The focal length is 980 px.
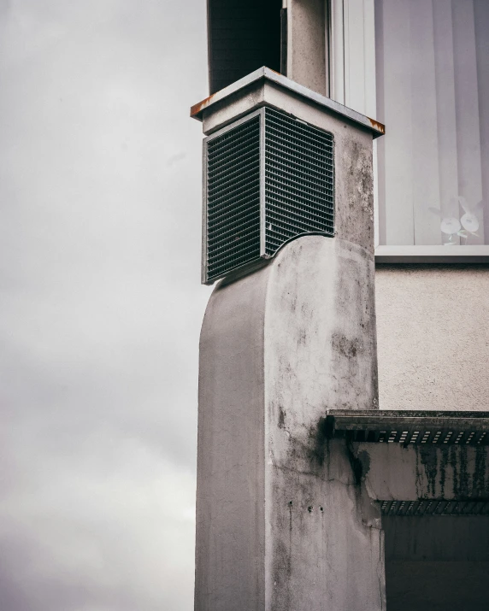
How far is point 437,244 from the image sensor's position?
994 cm

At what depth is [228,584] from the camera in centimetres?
764

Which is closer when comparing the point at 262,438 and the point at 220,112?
the point at 262,438

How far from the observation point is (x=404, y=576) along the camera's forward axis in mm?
9539

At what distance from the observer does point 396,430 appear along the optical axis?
7812 millimetres

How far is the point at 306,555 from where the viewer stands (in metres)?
7.66

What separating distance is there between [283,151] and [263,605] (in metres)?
3.89

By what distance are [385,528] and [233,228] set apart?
3291mm

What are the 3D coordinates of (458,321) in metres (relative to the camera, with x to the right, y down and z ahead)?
(2.09, 0.16, 9.59)

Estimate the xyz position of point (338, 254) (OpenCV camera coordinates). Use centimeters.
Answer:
(85, -46, 886)

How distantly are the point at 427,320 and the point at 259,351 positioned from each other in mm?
2307

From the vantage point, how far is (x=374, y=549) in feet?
26.5

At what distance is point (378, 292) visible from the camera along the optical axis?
31.7 ft

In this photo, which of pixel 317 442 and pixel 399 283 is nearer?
pixel 317 442

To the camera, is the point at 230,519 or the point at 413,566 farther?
the point at 413,566

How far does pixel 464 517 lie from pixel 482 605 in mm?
880

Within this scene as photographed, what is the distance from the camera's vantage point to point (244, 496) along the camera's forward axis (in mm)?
7742

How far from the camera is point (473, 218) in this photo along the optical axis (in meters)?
10.1

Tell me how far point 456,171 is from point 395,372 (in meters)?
2.34

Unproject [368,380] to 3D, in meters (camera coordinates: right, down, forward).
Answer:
(1.10, 0.67, 8.69)

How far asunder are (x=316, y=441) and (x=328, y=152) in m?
2.76
